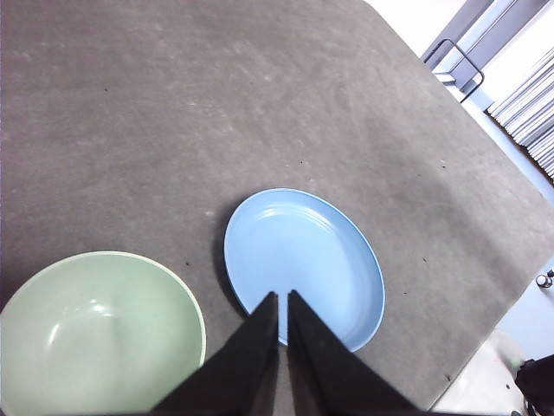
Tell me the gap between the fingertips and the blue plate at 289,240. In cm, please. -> Roughly 34.3 centimetres.
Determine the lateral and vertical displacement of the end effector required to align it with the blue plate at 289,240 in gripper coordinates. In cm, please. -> It's 0.6 centimetres to the right and 12.8 centimetres down.
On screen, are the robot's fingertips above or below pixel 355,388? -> In the image, the robot's fingertips are above pixel 355,388.
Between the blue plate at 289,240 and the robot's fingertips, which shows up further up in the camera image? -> In the camera image, the blue plate at 289,240 appears further up.
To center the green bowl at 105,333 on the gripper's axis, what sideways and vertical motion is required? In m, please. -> To line the gripper up with the green bowl at 105,333 in its own frame, it should move 0.148 metres to the left and 0.140 metres down.
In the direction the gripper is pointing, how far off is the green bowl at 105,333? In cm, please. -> About 16.5 centimetres.
